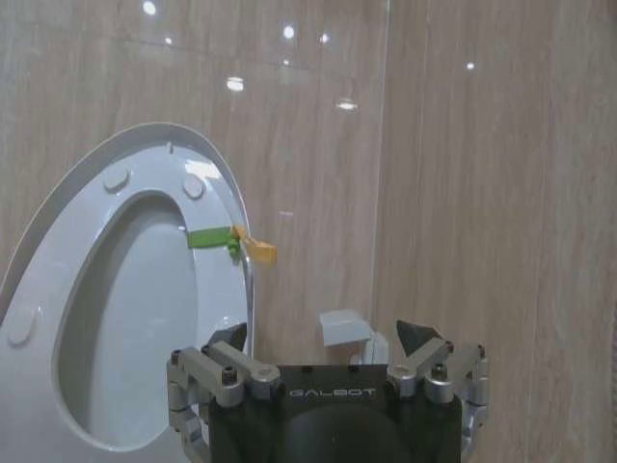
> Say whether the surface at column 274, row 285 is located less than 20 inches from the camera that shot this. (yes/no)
No
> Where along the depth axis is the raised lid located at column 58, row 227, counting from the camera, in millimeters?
512 millimeters
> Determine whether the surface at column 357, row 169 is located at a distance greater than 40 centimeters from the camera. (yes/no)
Yes
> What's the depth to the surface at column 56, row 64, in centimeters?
78 centimeters
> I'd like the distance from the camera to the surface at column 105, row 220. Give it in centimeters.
52 centimeters
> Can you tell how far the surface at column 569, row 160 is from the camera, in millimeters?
300 millimeters
